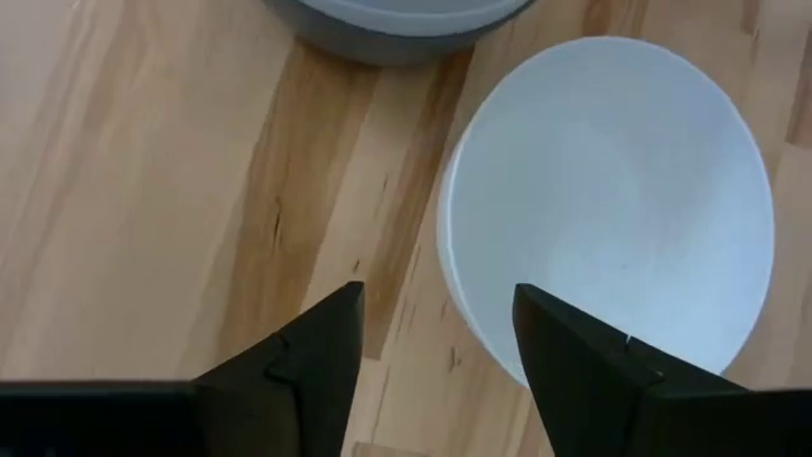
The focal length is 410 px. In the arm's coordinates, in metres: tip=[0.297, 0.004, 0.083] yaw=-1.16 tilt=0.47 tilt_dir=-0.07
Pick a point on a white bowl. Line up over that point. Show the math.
White bowl: at (629, 236)
Going straight down, the gripper lands at: (385, 281)
Offset right in the image ~ 0.120 m
Offset up in the image ~ 0.022 m
Image right, in the arm's axes = (cos(yaw), sin(yaw)) = (cos(-1.16), sin(-1.16)) = (0.399, -0.917)
Image up, in the arm's axes = (-sin(yaw), cos(yaw)) = (0.917, 0.399)
Move = offset right * image right + offset up * image up = 0.120 * (0.399, -0.917) + 0.022 * (0.917, 0.399) = (0.068, -0.101) m
New position = tip + move = (0.297, 0.004) + (0.068, -0.101) = (0.365, -0.097) m
Distance to move = sqrt(0.068**2 + (-0.101)**2) = 0.122 m
Lined up before the move (within 0.02 m)? 0.122 >= 0.02, so no
